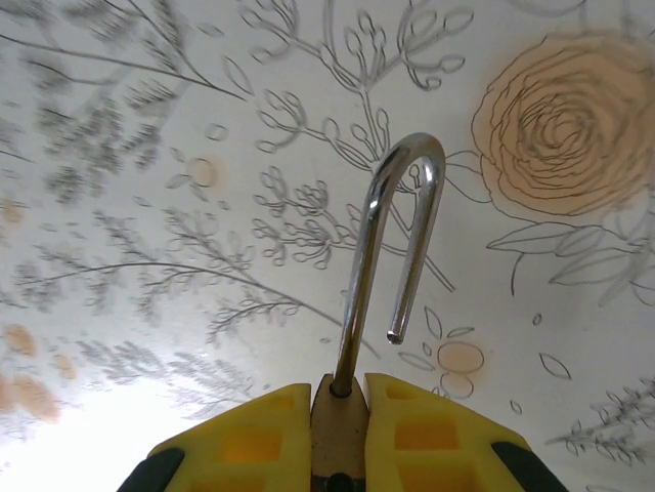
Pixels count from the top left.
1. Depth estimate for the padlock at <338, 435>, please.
It's about 77 mm away.
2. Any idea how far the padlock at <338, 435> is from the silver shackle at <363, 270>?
Straight line: 33 mm.
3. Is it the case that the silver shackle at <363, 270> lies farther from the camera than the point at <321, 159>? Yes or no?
no
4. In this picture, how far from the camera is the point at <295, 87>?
I'd estimate 103 mm.
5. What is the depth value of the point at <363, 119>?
Looks like 100 mm.
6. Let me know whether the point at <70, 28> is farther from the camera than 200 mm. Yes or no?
no
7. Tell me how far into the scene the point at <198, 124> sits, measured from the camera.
Roughly 116 mm from the viewpoint.
